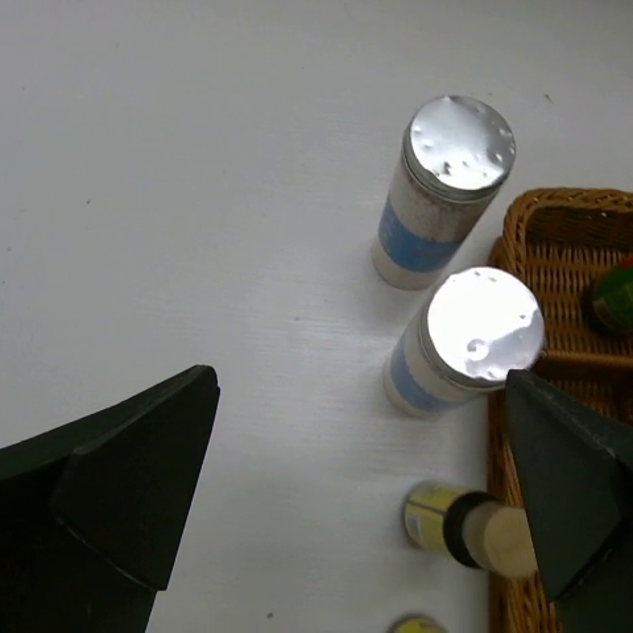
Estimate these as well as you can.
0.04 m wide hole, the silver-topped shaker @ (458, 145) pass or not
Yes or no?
No.

